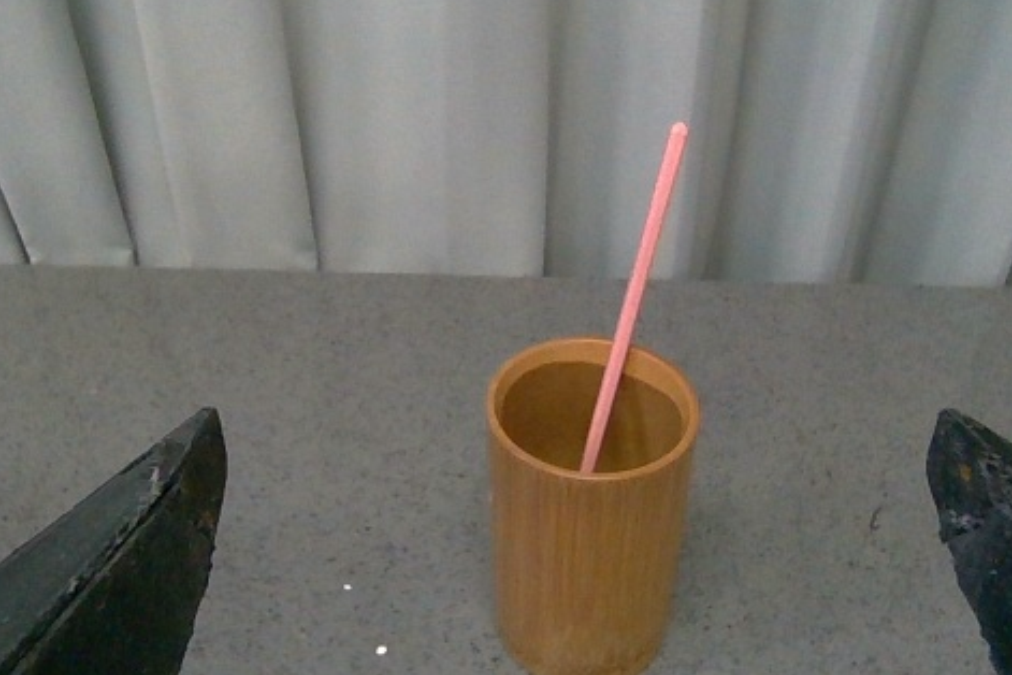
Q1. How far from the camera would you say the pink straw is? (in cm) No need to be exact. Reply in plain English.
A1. Roughly 35 cm.

